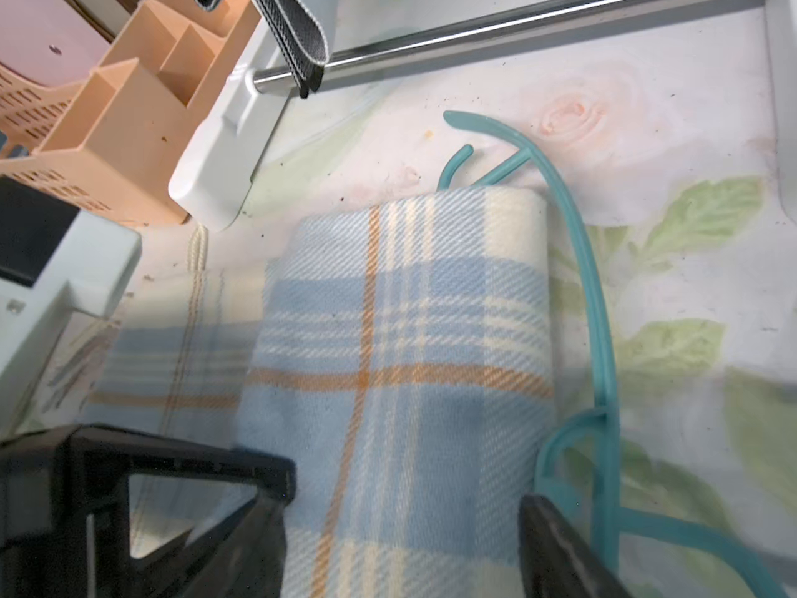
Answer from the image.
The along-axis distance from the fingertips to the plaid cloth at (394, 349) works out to 3.5 inches.
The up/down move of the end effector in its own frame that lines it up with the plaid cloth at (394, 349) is 0.8 inches down.
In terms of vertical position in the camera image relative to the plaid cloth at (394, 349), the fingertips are further down.
